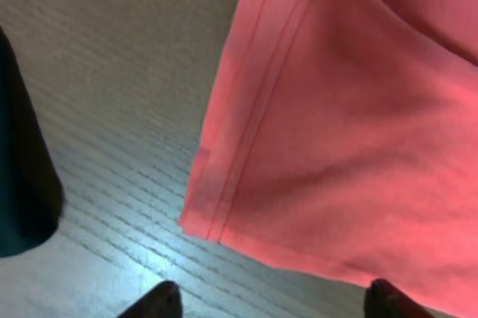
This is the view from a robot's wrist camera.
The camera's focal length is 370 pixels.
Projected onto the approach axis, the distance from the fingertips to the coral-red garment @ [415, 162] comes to 4.4 in.
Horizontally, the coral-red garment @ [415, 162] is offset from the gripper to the right.
